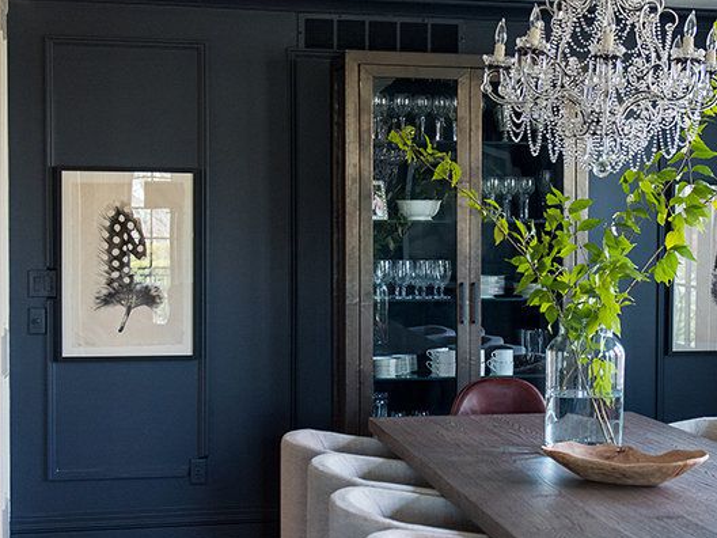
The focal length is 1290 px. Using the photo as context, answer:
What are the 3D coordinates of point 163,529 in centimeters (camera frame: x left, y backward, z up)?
(87, -587, -118)

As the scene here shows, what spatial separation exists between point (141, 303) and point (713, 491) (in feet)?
10.8

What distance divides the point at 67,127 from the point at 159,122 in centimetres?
39

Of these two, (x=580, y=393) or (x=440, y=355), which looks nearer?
(x=580, y=393)

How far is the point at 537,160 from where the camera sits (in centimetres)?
591

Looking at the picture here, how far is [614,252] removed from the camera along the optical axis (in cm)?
323

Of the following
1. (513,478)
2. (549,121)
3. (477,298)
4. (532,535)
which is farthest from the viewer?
(477,298)

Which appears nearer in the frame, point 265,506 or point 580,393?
point 580,393

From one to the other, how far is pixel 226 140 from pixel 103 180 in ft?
1.84

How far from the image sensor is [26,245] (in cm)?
576

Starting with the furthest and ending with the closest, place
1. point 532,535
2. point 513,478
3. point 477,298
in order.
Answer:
point 477,298, point 513,478, point 532,535

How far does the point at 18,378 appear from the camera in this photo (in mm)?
5769

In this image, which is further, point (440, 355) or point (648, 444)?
point (440, 355)

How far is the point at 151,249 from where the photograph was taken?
230 inches

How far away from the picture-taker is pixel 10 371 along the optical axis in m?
5.76

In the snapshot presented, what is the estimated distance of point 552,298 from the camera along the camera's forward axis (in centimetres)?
335

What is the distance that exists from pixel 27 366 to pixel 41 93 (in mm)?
1190

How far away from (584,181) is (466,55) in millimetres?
788

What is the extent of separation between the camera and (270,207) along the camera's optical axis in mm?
5920

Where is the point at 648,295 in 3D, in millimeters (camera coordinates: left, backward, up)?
(-1427, -6233, -129)

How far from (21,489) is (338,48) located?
2.42m

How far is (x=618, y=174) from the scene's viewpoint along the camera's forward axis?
20.4 ft

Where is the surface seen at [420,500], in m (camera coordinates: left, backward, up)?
(-0.16, -3.37, -0.61)
